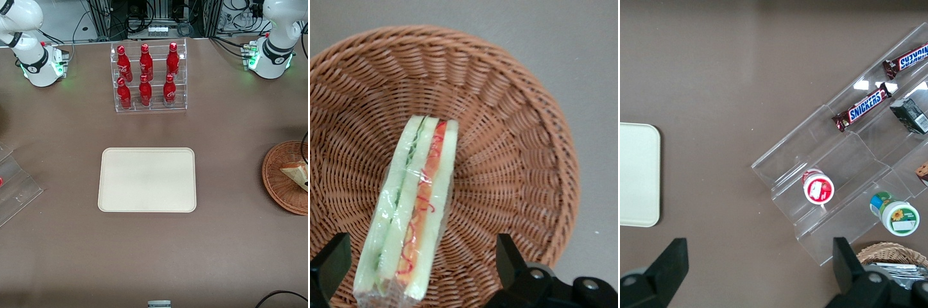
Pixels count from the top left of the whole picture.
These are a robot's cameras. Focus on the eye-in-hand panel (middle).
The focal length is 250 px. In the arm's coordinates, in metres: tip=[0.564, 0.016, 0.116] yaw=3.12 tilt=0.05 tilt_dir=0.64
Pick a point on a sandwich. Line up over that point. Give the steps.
Sandwich: at (411, 212)
Spot straight below the gripper: (427, 225)
Offset right in the image ≈ -0.012 m
Offset up in the image ≈ 0.008 m
Image right, in the arm's axes = (cos(yaw), sin(yaw)) = (cos(3.12), sin(3.12)) = (-1.000, 0.022)
Image up, in the arm's axes = (-sin(yaw), cos(yaw)) = (-0.022, -1.000)
Move = offset right · image right + offset up · image up = -0.012 · (-1.000, 0.022) + 0.008 · (-0.022, -1.000) = (0.012, -0.008) m
Target = tip + move = (0.564, 0.016) + (0.012, -0.008) = (0.576, 0.008) m
Length of the move = √(0.012² + (-0.008)²) = 0.014 m
Lined up already (within 0.02 m)? 0.014 < 0.02, so yes
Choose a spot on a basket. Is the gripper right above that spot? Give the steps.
Basket: at (314, 147)
Spot straight below the gripper: (427, 225)
Offset right in the image ≈ -0.125 m
Offset up in the image ≈ 0.044 m
Image right, in the arm's axes = (cos(yaw), sin(yaw)) = (cos(3.12), sin(3.12)) = (-1.000, 0.022)
Image up, in the arm's axes = (-sin(yaw), cos(yaw)) = (-0.022, -1.000)
Move = offset right · image right + offset up · image up = -0.125 · (-1.000, 0.022) + 0.044 · (-0.022, -1.000) = (0.124, -0.047) m
Target = tip + move = (0.564, 0.016) + (0.124, -0.047) = (0.688, -0.031) m
Length of the move = √(0.124² + (-0.047)²) = 0.133 m
Lined up (within 0.02 m)? 0.133 ≥ 0.02, so no
